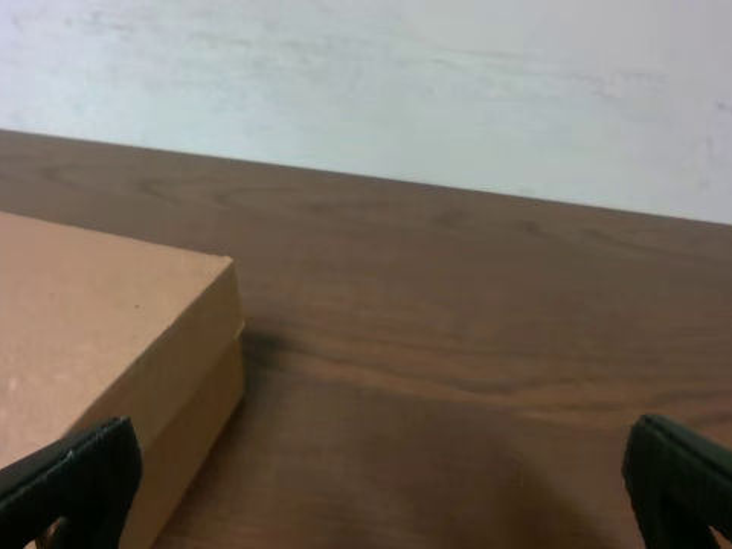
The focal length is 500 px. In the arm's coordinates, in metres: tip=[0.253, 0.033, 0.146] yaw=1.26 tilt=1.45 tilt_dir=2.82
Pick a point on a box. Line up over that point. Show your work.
Box: pixel (66, 325)
Spot straight below the gripper: below the picture
Offset right in the picture ≈ -0.119 m
Offset up in the picture ≈ 0.092 m
Picture right, in the arm's axes = (cos(yaw), sin(yaw)) = (cos(1.26), sin(1.26)) = (0.306, 0.952)
Picture up, in the arm's axes = (-sin(yaw), cos(yaw)) = (-0.952, 0.306)
Move = offset right * picture right + offset up * picture up = -0.119 * (0.306, 0.952) + 0.092 * (-0.952, 0.306) = (-0.124, -0.085) m
Target = tip + move = (0.253, 0.033) + (-0.124, -0.085) = (0.129, -0.052) m
Length of the move = sqrt((-0.124)^2 + (-0.085)^2) = 0.150 m
Already lined up (within 0.02 m)? 0.150 >= 0.02, so no
